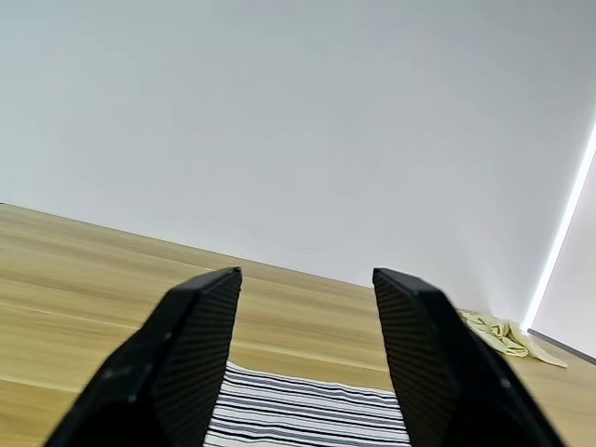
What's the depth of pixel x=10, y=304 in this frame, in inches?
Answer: Roughly 12.3 in.
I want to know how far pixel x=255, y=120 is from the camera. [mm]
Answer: About 653 mm.
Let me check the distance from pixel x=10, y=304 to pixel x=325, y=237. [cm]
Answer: Roughly 57.5 cm in a straight line.
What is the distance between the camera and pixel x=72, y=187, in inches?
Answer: Somewhere near 24.7 in.
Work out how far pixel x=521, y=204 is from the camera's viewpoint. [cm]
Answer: Around 78.3 cm.
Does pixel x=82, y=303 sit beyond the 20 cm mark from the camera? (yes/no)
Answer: Yes
